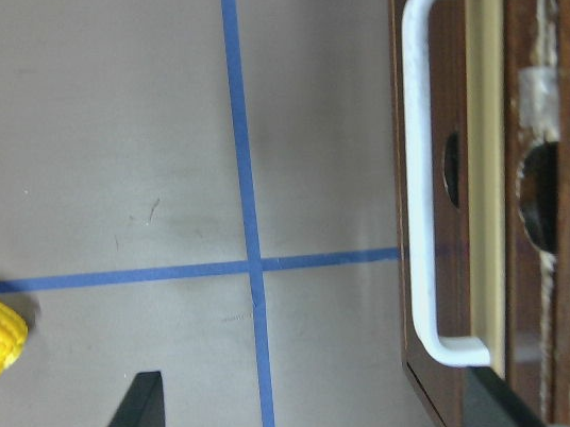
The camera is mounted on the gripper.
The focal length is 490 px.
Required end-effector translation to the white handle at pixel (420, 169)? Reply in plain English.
I can touch the white handle at pixel (420, 169) with my fingertips by moving 1.9 in right, 2.6 in up and 2.1 in forward.

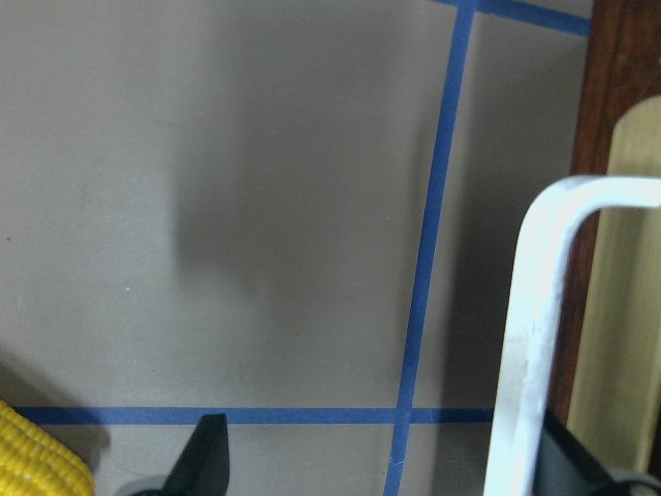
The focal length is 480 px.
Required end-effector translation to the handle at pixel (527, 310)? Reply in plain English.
I can touch the handle at pixel (527, 310) with my fingertips by moving 1.6 in right, 1.7 in up and 1.0 in back.

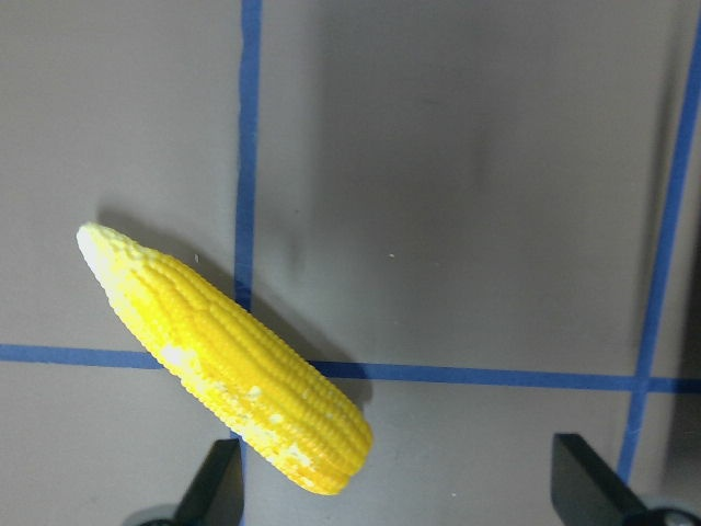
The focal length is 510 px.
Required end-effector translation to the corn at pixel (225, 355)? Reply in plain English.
I can touch the corn at pixel (225, 355) with my fingertips by moving 3.0 in left, 0.1 in up and 3.6 in forward.

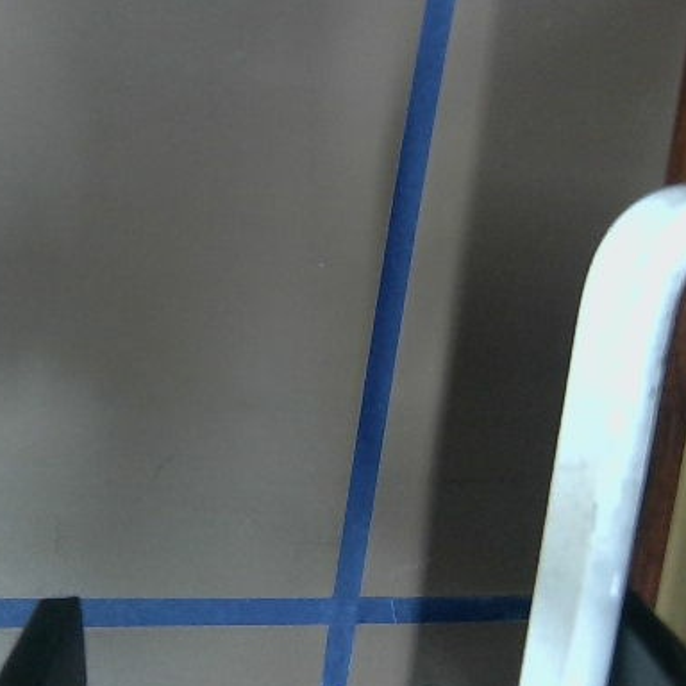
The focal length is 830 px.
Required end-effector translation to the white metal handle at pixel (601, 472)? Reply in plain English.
I can touch the white metal handle at pixel (601, 472) with my fingertips by moving 1.7 in right, 1.3 in up and 0.7 in back.

